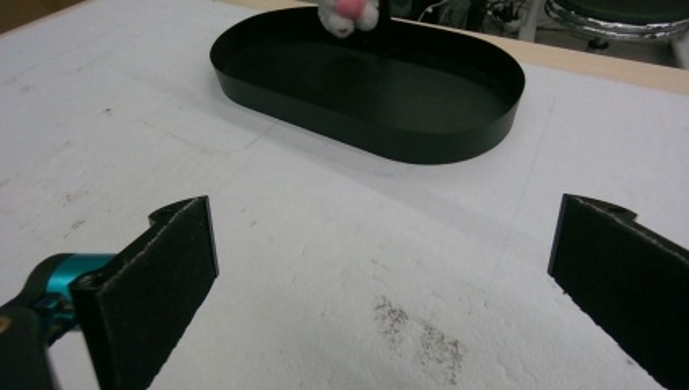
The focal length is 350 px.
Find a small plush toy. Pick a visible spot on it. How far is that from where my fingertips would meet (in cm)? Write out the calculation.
Where the fingertips would meet: at (371, 215), depth ~ 11.2 cm
Small plush toy: at (350, 20), depth ~ 34.1 cm
Ahead = object depth - fingertip depth = 34.1 - 11.2 = 22.9 cm
Right of the fingertips ~ -0.3 cm
Down from the fingertips ~ -17.6 cm
Total distance = sqrt(ahead**2 + right**2 + down**2) = sqrt(22.9**2 + (-0.3)**2 + (-17.6)**2) = 28.9 cm
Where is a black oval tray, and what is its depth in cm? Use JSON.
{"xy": [408, 90], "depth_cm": 32.2}
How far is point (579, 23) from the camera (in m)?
0.836
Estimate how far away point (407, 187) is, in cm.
24.7
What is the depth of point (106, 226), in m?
0.242
